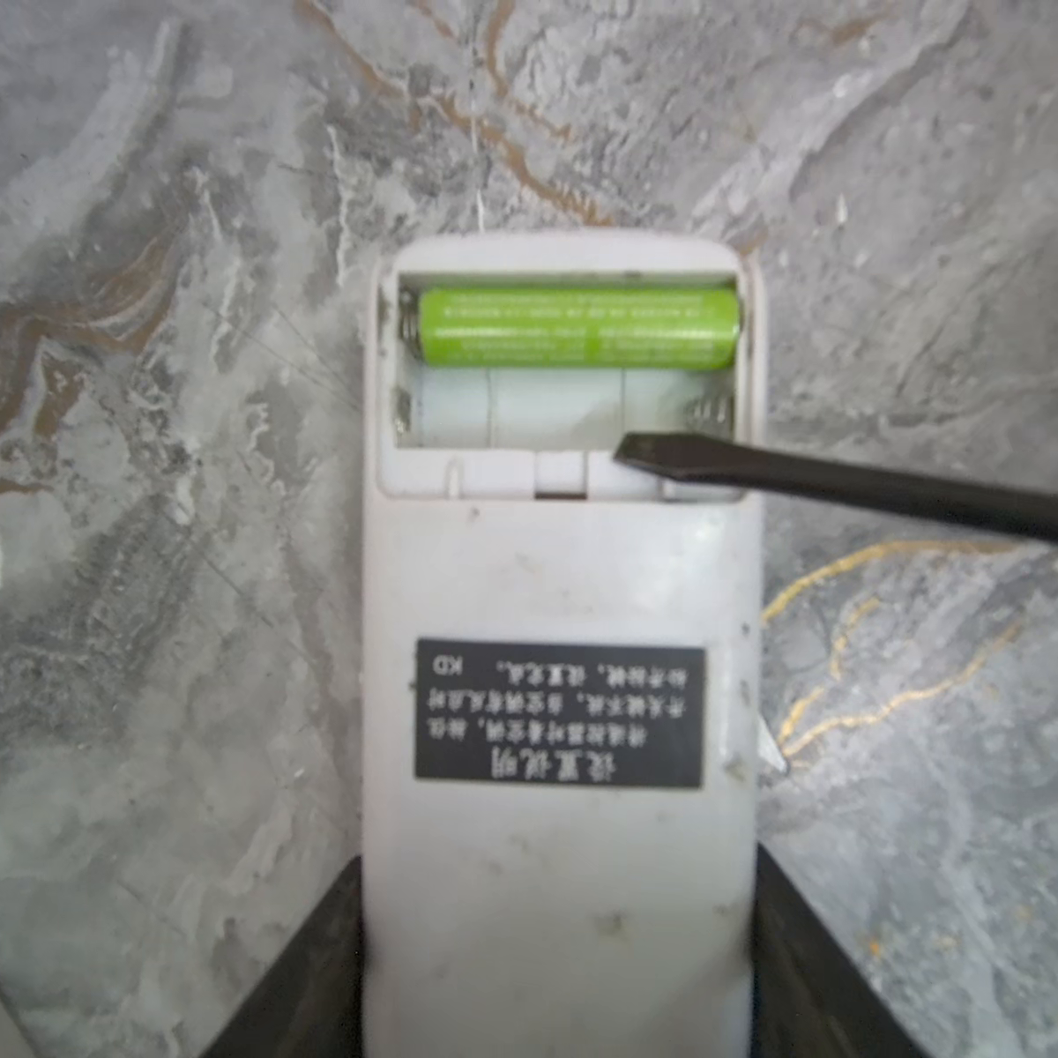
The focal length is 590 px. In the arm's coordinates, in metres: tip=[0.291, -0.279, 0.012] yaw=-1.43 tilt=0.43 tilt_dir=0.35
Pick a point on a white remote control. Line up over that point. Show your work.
White remote control: at (558, 587)
Spot straight below the gripper: (547, 889)
Gap right in the picture ≈ 0.004 m
Gap up in the picture ≈ 0.047 m
Picture right, in the arm's axes = (cos(yaw), sin(yaw)) = (cos(-1.43), sin(-1.43)) = (0.140, -0.990)
Picture up, in the arm's axes = (-sin(yaw), cos(yaw)) = (0.990, 0.140)
Move = gap right × picture right + gap up × picture up = 0.004 × (0.140, -0.990) + 0.047 × (0.990, 0.140) = (0.047, 0.003) m
Goal = tip + move = (0.291, -0.279) + (0.047, 0.003) = (0.338, -0.276) m
Length of the move = √(0.047² + 0.003²) = 0.047 m
Lined up already (within 0.02 m)? 0.047 ≥ 0.02, so no
